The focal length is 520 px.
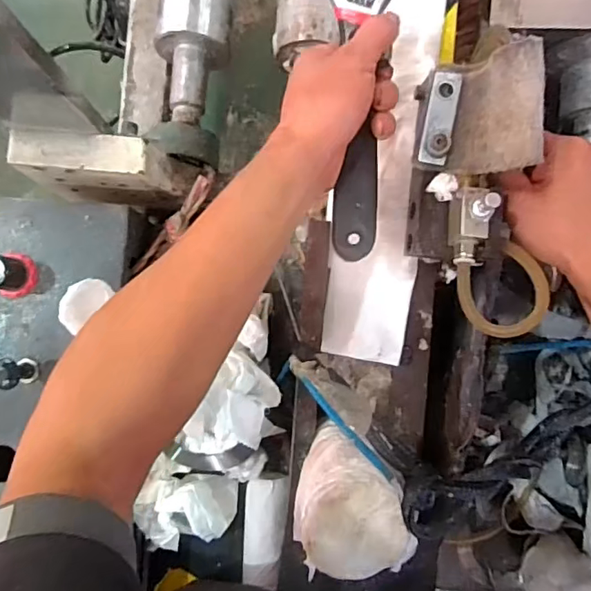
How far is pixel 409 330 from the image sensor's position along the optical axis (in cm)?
45.0

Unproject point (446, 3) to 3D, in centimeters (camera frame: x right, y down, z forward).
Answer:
(13.0, -25.0, 46.2)

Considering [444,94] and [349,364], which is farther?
[349,364]

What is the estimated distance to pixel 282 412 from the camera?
45.8 centimetres

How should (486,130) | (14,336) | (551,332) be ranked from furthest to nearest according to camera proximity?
(551,332) → (14,336) → (486,130)

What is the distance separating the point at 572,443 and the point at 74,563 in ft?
1.968

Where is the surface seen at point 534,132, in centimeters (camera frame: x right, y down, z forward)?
(14.4, -9.8, 32.1)

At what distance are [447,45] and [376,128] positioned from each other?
165 mm

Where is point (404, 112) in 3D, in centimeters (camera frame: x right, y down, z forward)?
(9.3, -15.4, 45.1)

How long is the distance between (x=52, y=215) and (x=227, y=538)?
0.344 m

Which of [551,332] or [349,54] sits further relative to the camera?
[551,332]

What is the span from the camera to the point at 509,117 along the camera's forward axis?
1.072 ft

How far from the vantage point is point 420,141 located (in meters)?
0.390

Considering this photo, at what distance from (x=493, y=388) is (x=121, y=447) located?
1.639 feet

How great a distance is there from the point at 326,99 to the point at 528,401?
0.460m

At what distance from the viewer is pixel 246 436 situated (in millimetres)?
453

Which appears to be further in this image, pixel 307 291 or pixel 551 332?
pixel 551 332

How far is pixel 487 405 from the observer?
0.640m

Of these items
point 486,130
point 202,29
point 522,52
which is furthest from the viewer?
point 202,29

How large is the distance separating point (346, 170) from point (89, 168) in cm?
21.5

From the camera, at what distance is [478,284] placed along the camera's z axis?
0.426 m

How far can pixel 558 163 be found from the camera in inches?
14.52

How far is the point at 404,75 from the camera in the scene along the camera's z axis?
452mm
